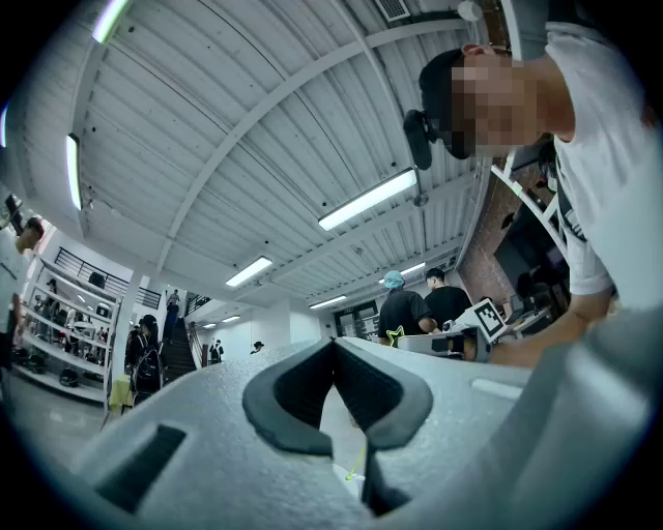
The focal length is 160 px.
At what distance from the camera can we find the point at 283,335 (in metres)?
4.058

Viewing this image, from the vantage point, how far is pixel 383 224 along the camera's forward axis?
2.388 meters

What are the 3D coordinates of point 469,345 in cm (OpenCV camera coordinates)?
(20.2, 12.2, 17.0)

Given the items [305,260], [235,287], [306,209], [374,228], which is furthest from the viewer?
[235,287]

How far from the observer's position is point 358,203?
169.3 cm

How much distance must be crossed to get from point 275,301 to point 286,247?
2.516m

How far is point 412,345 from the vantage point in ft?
0.681

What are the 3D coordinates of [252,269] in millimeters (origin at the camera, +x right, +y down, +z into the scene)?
(-1294, 112, 2363)

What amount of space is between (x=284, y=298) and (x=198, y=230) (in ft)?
9.915

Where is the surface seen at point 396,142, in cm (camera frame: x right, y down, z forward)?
(73.7, -139.8, 147.4)

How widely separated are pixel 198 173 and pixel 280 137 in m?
1.050

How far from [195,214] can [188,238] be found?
0.631 metres

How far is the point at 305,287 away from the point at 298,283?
329 millimetres

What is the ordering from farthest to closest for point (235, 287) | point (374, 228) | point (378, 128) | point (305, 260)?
point (235, 287)
point (305, 260)
point (374, 228)
point (378, 128)

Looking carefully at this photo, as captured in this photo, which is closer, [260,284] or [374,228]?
[374,228]

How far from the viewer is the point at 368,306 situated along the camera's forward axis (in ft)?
15.938

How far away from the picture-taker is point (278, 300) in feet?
14.989

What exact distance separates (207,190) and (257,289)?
2453 millimetres

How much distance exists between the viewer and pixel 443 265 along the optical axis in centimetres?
447.9

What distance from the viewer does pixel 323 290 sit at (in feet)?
15.593

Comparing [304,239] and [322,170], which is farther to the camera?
[304,239]

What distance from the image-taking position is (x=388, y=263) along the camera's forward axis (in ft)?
13.073

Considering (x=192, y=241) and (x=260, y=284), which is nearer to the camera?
(x=192, y=241)
